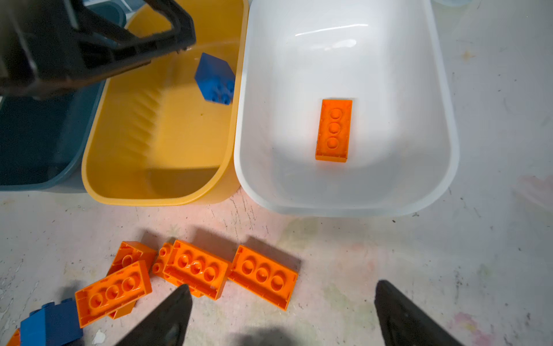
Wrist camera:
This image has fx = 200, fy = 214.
Horizontal side of the fingertips where the yellow tub at (158, 157) appears: left
From the blue brick at (214, 77), the jaws are off to the right as seen in the photo.
Centring the white container at (360, 51) horizontally in the photo means moving it to the left.
